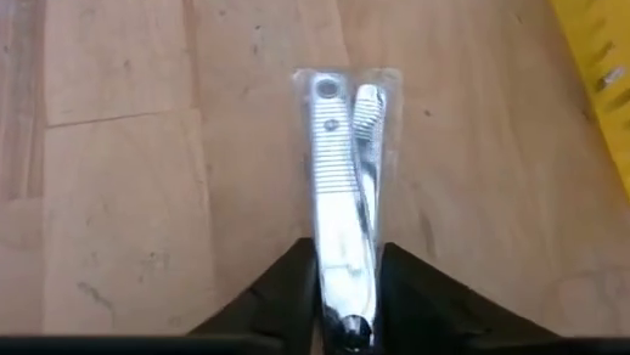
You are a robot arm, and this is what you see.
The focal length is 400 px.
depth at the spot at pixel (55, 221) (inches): 4
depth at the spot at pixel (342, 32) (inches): 5
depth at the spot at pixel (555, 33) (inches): 5
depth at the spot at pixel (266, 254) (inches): 4
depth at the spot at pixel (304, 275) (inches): 3
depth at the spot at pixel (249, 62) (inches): 5
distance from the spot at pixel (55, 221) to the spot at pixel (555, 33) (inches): 6
